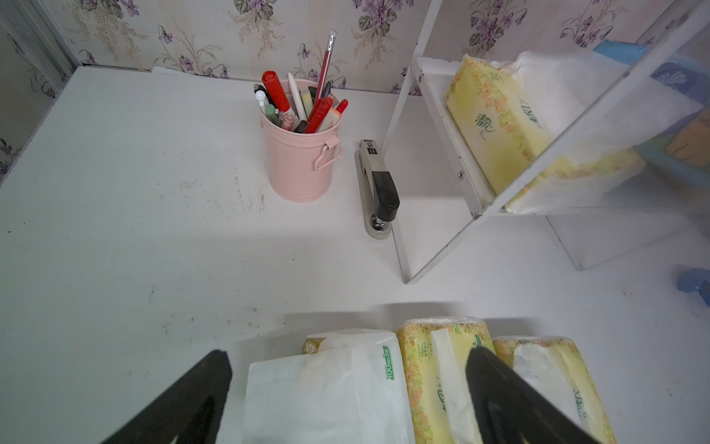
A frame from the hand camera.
depth margin point x=294, y=229 over point x=267, y=355 (centimeters) = 7.5
measured distance point x=267, y=355 to point x=117, y=275 (centimeters) = 18.2
point x=236, y=359 depth value (centimeters) = 25.0
viewer distance to point x=161, y=338 (centimeters) = 24.7
closer to camera (point x=117, y=275 vs point x=581, y=55) = point x=581, y=55
